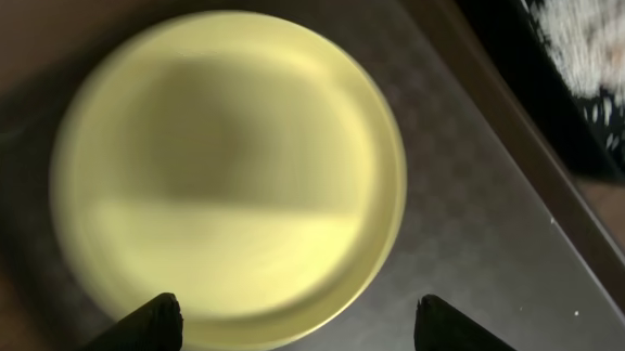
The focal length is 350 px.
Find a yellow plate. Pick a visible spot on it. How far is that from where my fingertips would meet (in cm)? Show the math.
Where the fingertips would meet: at (290, 314), depth ~ 9.5 cm
Yellow plate: at (226, 168), depth ~ 21.2 cm
Forward = object depth - fingertip depth = 21.2 - 9.5 = 11.7 cm
Right of the fingertips ~ -4.0 cm
Down from the fingertips ~ -4.7 cm
Distance = sqrt(forward**2 + right**2 + down**2) = sqrt(11.7**2 + (-4.0)**2 + (-4.7)**2) = 13.2 cm
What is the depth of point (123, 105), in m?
0.209
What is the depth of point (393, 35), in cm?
22.0
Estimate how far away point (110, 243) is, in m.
0.204
